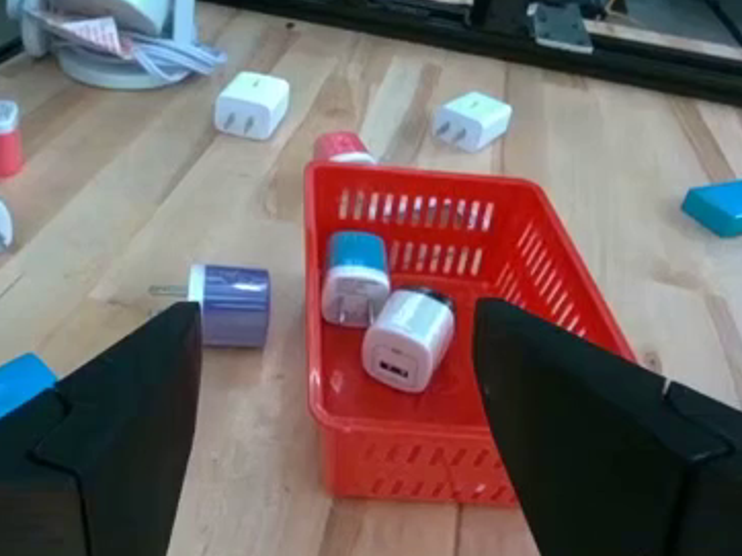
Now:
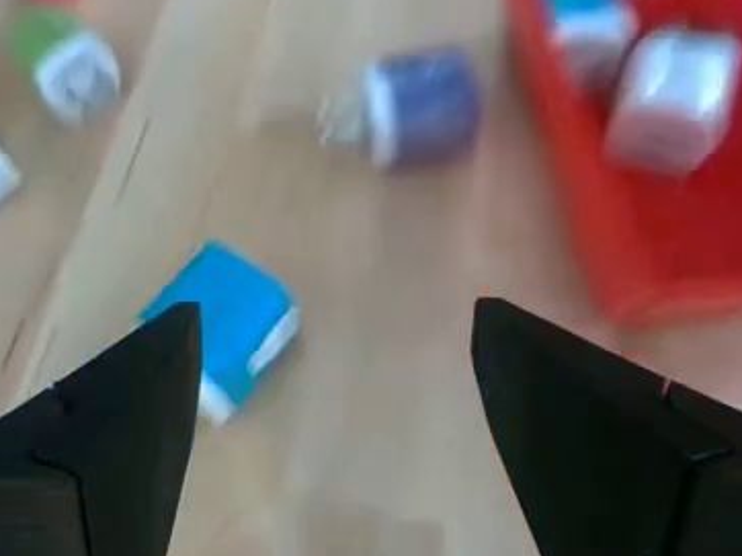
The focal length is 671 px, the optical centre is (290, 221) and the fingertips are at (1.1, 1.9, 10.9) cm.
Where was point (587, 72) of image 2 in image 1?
[357, 308]
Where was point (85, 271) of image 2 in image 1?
out of view
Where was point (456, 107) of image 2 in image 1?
[252, 308]
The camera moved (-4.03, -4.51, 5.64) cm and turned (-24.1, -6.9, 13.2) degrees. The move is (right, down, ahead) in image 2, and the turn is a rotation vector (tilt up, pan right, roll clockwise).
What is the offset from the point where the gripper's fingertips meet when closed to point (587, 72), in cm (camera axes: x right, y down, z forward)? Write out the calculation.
Match in image 1: (357, 308)
Lens distortion: small
Corrected for the turn = (357, 308) rotated by (24.1, 6.9, -13.2) degrees = (430, -9)
Shift in x = 430 − 587 = -157 px
Pixels from centre = 430 − 290 = 140 px
Depth = (focal length × move right − pixels from centre × move ahead) / shift = (671 × (-4.03) − 140 × 5.64) / (-157) = (-2704.13 − 789.6) / (-157) = -3493.73 / (-157) = 22.3 cm
Right of the camera = (x − centre x) × depth / focal length = (587 − 290) × 22.3 / 671 = 9.9 cm
Down from the camera = (y − centre y) × depth / focal length = (72 − 221) × 22.3 / 671 = -5.0 cm
Offset = (right, down, depth) − fingertips = (9.9, -5.0, 22.3) − (1.1, 1.9, 10.9) = (8.8, -6.9, 11.4) cm
If I closed now, would that point be between the fingertips? no
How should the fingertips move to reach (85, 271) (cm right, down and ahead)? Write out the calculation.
Match in image 1: out of view, so can't triangulate
Estimated depth ≈ 23.1 cm
Right of the camera = (x − centre x) × depth / focal length = (85 − 290) × 23.1 / 671 = -7.1 cm
Down from the camera = (y − centre y) × depth / focal length = (271 − 221) × 23.1 / 671 = 1.7 cm
Offset = (right, down, depth) − fingertips = (-7.1, 1.7, 23.1) − (1.1, 1.9, 10.9) = (-8.2, -0.2, 12.2) cm
If I closed now, would that point be between the fingertips? no
